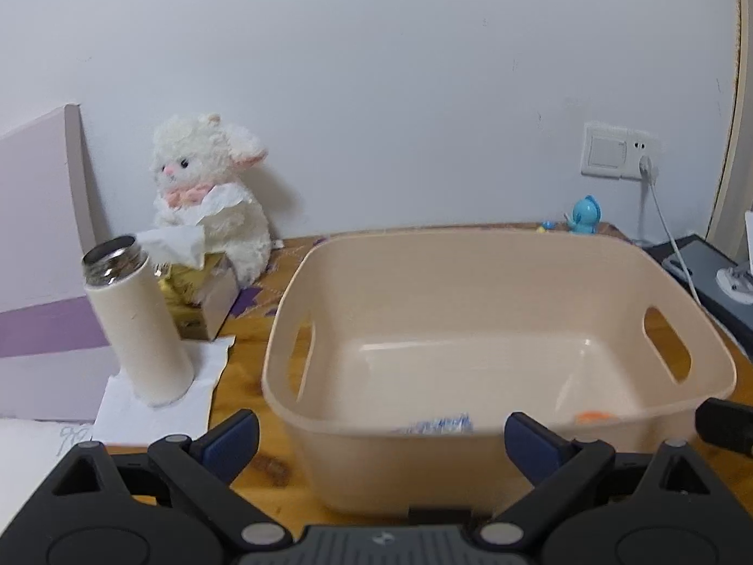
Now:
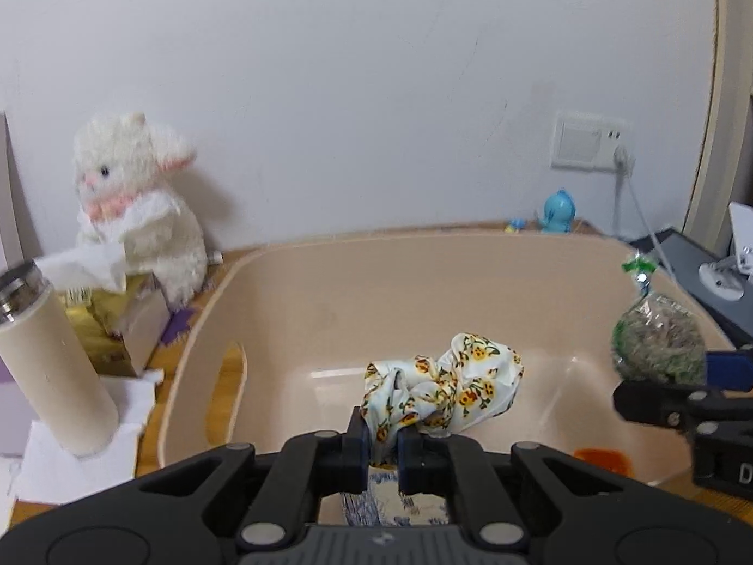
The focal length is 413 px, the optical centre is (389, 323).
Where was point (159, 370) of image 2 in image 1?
[231, 337]
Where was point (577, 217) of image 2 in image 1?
[603, 221]
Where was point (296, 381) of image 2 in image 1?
[351, 350]
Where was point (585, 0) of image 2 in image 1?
[614, 20]
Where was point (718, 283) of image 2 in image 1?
[734, 287]
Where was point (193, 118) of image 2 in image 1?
[260, 120]
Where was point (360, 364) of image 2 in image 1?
[404, 339]
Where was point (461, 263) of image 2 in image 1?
[494, 255]
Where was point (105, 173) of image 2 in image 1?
[184, 165]
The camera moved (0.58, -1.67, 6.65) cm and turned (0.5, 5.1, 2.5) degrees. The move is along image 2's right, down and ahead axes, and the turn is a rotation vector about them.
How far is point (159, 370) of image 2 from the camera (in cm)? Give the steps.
Same point in image 1: (231, 337)
Lens distortion: too large to triangulate
Depth: about 33.9 cm
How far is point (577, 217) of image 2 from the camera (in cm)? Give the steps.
Same point in image 1: (603, 221)
Lens distortion: too large to triangulate
Depth: about 63.4 cm
